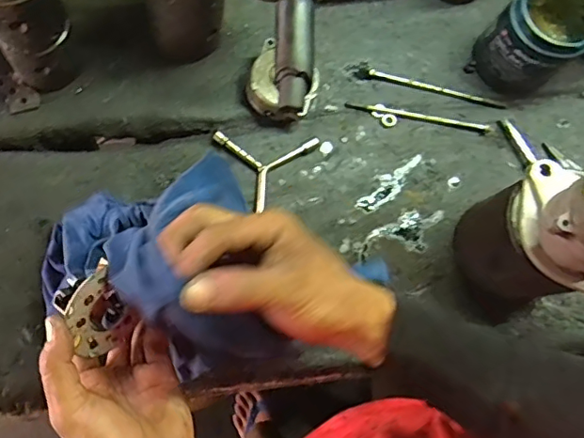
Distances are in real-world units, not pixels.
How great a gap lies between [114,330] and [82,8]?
44.9 cm

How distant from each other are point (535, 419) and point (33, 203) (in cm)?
49.8

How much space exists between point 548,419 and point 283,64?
11.11 inches

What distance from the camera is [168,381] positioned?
0.402 metres

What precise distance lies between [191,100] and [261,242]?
0.336 meters

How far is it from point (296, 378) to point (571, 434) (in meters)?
0.295

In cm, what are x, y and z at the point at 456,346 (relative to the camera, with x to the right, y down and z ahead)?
(10.3, 8.1, 37.5)

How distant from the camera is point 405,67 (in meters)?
0.683

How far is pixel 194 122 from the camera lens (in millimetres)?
619

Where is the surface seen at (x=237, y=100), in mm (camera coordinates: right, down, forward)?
(-68, -145, 629)

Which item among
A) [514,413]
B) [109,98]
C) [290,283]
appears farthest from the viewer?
[109,98]

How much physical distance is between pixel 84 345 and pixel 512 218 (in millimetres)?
389

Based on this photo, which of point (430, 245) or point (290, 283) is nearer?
point (290, 283)

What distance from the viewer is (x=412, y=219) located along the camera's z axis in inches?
25.02

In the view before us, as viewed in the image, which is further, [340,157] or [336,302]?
[340,157]

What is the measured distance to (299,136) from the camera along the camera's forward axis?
2.081 feet

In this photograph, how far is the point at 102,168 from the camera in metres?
0.587

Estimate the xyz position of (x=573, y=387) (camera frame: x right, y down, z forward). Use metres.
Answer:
(0.171, 0.103, 0.373)

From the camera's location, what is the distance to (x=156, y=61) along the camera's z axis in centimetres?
61.9

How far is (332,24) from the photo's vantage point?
674 millimetres

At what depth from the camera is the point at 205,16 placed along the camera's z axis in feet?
1.814

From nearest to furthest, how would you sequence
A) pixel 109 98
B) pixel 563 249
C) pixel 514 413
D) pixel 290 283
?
pixel 290 283
pixel 514 413
pixel 563 249
pixel 109 98

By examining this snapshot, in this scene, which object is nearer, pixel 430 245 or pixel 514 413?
pixel 514 413
